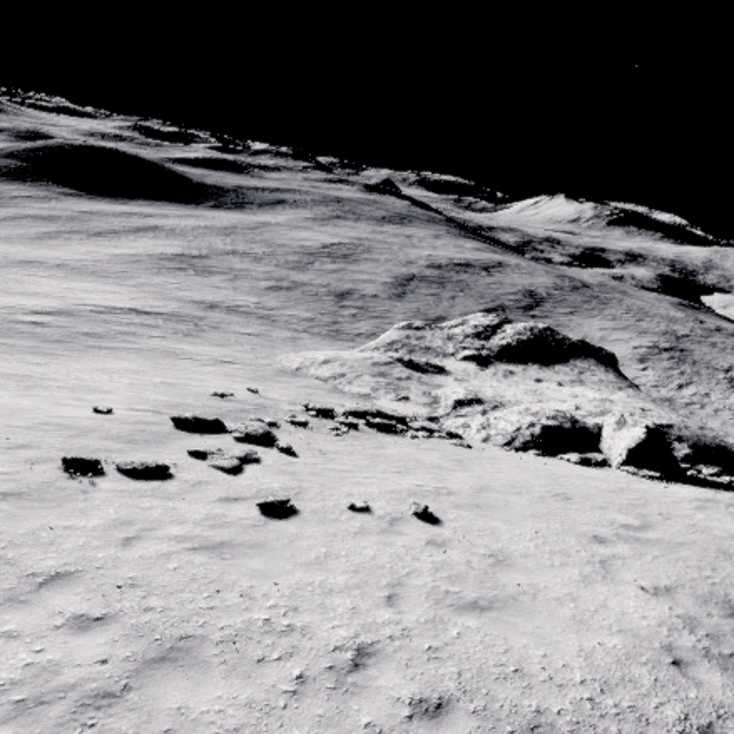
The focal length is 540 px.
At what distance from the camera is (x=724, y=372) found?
56960 mm

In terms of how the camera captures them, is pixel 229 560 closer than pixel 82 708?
No

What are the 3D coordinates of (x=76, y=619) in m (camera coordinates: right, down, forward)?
(-3.43, 2.99, 6.52)

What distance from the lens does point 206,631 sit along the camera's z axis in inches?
262

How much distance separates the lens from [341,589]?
800cm

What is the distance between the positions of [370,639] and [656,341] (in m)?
69.0

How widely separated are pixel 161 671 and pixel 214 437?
9.56 m

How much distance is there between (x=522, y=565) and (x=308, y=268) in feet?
223

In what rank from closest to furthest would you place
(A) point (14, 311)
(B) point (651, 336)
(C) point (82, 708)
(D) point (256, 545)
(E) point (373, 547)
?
(C) point (82, 708) < (D) point (256, 545) < (E) point (373, 547) < (A) point (14, 311) < (B) point (651, 336)

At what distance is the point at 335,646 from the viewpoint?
6.71 metres

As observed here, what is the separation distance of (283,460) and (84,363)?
42.6ft

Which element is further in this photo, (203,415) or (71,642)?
(203,415)

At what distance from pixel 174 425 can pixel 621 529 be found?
12.2 metres

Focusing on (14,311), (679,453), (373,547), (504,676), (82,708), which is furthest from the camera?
(14,311)

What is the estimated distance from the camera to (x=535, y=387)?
33.4m

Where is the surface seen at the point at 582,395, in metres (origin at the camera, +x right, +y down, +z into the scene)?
(12.77, 1.69, 31.09)

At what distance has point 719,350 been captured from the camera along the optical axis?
6559 centimetres

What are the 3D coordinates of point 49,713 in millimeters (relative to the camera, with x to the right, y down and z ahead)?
(-2982, 3263, 5214)

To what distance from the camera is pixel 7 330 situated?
26101mm

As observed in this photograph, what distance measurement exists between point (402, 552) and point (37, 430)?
31.2ft

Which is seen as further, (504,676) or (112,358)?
(112,358)

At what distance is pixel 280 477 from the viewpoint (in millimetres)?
12432

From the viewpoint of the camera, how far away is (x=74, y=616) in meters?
6.58
